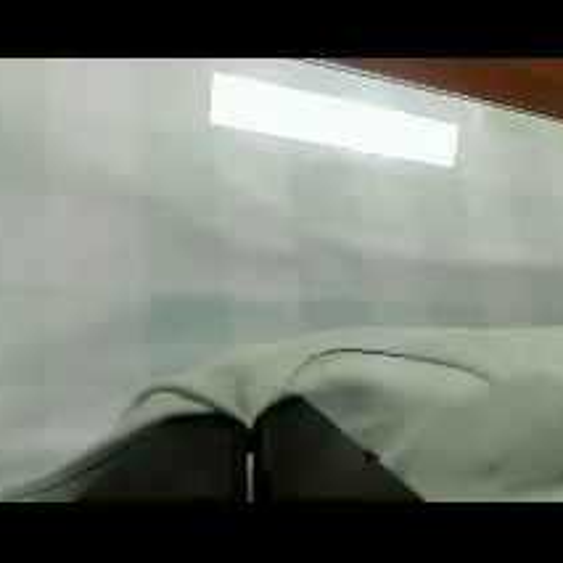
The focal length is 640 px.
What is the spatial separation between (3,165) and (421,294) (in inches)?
8.26

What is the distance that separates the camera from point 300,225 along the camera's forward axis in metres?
0.313

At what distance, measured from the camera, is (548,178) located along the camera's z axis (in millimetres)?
419

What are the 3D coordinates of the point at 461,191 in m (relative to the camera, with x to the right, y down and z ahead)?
(0.105, -0.053, 0.376)

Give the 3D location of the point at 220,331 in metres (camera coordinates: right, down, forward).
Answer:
(-0.026, 0.022, 0.276)

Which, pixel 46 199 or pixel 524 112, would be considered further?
pixel 524 112

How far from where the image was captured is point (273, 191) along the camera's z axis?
312mm

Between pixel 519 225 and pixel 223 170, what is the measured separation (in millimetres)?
194

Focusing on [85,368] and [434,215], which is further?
[434,215]

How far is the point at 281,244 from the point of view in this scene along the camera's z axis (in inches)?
11.98

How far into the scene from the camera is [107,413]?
243 millimetres

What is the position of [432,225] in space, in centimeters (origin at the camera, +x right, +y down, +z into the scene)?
(8.3, -3.1, 35.6)

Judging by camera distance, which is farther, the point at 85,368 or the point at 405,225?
the point at 405,225

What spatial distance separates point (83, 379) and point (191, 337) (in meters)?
0.049

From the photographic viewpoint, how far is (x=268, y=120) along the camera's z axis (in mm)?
324

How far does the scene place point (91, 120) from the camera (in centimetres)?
27.6

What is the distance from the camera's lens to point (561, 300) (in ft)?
1.266

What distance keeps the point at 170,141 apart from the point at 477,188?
0.625 ft

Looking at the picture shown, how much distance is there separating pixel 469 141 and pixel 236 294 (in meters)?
0.195

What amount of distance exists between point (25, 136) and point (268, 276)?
121mm

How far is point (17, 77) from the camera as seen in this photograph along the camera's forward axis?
0.865 feet
